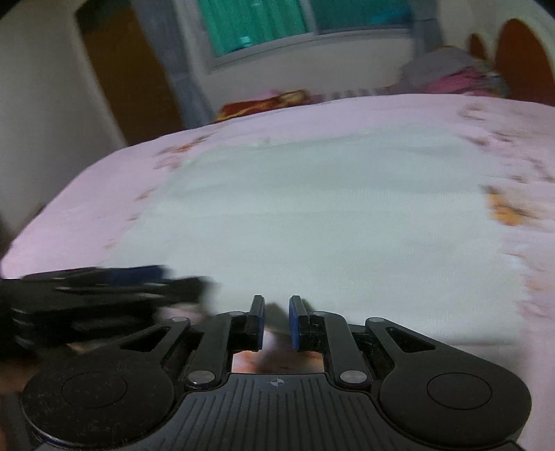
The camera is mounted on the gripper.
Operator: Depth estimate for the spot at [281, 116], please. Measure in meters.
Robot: 0.4
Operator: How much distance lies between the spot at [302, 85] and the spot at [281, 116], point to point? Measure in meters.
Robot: 1.5
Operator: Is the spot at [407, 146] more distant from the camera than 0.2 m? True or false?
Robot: true
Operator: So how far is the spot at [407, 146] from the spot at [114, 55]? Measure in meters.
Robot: 2.5
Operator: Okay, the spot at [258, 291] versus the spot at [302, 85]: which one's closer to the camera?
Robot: spot at [258, 291]
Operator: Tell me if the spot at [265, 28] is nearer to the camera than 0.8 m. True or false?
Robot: false
